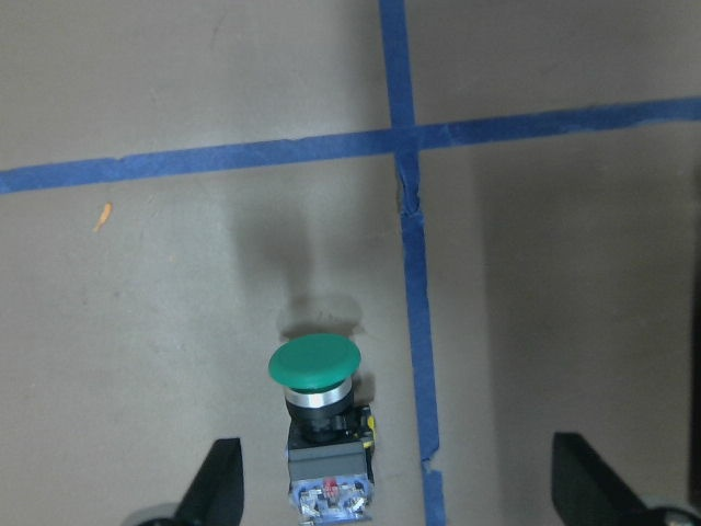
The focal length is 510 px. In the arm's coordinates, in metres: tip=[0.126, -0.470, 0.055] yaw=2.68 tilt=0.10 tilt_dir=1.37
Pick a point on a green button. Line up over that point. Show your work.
Green button: at (315, 367)
Where the gripper would land: (376, 355)
Offset right in the image: about -0.026 m
Offset up in the image: about 0.007 m (as if seen from straight overhead; perspective puts the point's pixel below the landing spot)
Image right, in the arm's axes = (cos(yaw), sin(yaw)) = (cos(2.68), sin(2.68)) = (-0.895, 0.445)
Image up, in the arm's axes = (-sin(yaw), cos(yaw)) = (-0.445, -0.895)
Move = offset right * image right + offset up * image up = -0.026 * (-0.895, 0.445) + 0.007 * (-0.445, -0.895) = (0.020, -0.018) m
Goal = tip + move = (0.126, -0.470) + (0.020, -0.018) = (0.146, -0.488) m
Distance to move = sqrt(0.020^2 + (-0.018)^2) = 0.027 m
Lined up to begin with (within 0.02 m)? 0.027 >= 0.02, so no
